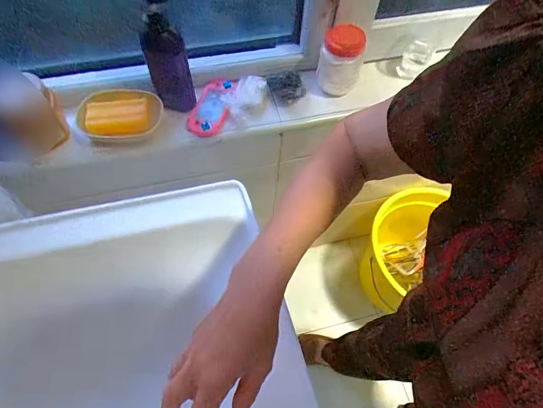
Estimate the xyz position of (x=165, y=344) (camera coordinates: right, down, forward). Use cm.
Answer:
(-13.1, 17.3, 44.7)

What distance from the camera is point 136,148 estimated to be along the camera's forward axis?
2.185ft

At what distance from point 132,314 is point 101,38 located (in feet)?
1.609

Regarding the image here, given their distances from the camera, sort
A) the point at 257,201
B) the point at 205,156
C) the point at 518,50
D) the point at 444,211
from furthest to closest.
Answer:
1. the point at 257,201
2. the point at 205,156
3. the point at 444,211
4. the point at 518,50

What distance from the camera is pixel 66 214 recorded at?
45.5 cm

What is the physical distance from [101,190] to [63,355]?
37.5 cm

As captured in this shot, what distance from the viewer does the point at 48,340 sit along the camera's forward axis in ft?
1.360

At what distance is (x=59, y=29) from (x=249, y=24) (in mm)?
341

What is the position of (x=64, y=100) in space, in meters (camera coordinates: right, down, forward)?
(-0.405, -0.202, 0.708)

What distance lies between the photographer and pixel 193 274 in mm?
447

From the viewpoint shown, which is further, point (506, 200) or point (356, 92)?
point (356, 92)

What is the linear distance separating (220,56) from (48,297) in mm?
537

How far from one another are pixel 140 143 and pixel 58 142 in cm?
13.9

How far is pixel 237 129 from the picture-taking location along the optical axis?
27.15 inches

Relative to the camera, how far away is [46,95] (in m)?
0.611

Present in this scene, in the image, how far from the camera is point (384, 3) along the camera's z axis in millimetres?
710

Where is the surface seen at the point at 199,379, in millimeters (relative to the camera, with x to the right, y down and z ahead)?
(-59, 144, 296)

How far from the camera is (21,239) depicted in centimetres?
44.6

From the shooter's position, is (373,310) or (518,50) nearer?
(518,50)

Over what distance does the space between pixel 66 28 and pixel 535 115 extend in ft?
2.294

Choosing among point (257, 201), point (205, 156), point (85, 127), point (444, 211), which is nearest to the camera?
point (444, 211)

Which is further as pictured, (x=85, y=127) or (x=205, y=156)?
(x=205, y=156)

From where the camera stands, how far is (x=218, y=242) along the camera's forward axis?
449 millimetres
